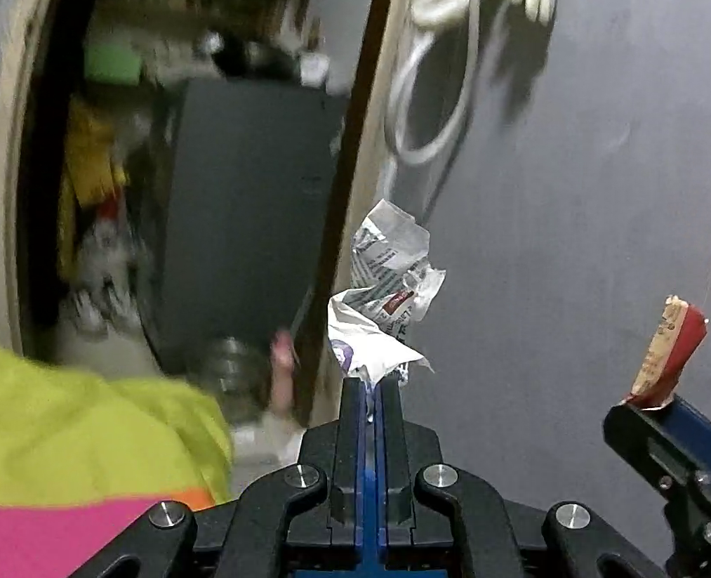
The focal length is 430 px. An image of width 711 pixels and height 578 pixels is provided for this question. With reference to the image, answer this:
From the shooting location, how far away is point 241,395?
103.1cm

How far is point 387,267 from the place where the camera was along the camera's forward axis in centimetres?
14.1

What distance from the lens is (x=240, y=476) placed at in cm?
89.5

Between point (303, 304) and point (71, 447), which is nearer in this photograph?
point (71, 447)

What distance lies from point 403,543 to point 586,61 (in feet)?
2.39

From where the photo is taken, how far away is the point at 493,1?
698mm

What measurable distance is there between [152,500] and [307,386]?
85.8 centimetres

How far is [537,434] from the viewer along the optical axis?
0.65 meters

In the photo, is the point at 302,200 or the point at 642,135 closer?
the point at 642,135

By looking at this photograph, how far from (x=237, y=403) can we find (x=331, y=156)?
72.4cm

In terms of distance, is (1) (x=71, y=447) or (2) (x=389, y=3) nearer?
(1) (x=71, y=447)

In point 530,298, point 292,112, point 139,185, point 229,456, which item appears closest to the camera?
point 229,456

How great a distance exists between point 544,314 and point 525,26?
527 millimetres

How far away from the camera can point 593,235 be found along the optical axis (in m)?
0.57

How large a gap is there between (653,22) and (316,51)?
1289 mm

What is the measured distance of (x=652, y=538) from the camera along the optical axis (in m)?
0.44

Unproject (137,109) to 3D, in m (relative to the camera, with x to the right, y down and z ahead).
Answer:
(-0.908, -0.737, 1.506)

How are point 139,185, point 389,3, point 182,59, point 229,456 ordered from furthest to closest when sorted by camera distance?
point 182,59 > point 139,185 > point 389,3 > point 229,456

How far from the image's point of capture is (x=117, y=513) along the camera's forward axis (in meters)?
0.19

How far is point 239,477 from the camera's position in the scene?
0.89 m

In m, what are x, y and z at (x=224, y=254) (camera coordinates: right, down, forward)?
(-0.352, -0.091, 1.116)

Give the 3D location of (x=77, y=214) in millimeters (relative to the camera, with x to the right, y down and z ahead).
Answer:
(-1043, -272, 1354)

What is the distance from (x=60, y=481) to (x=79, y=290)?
1.43 metres
